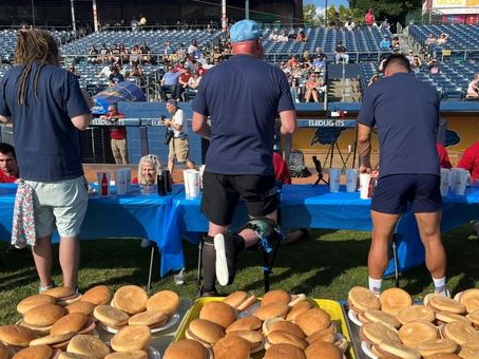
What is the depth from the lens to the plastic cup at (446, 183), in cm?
430.5
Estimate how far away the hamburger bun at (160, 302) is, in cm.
197.3
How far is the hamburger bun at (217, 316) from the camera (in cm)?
189.7
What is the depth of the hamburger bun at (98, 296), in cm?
204.1
